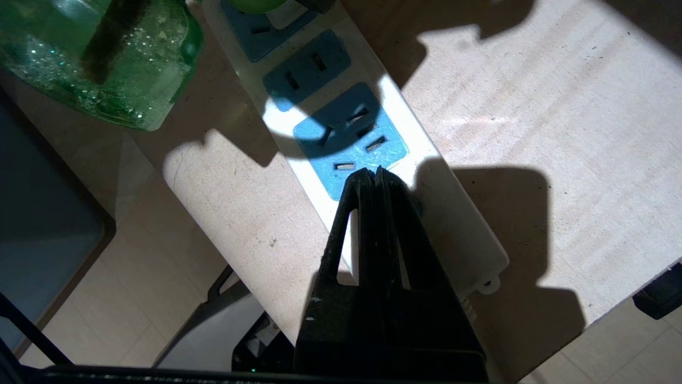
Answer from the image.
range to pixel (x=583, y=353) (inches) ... 30
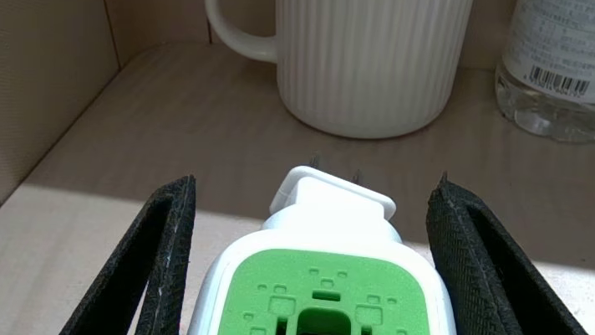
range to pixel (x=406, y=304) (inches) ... 4
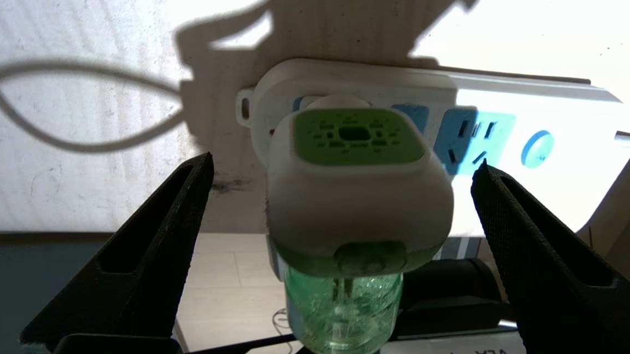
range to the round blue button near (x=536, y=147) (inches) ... 7
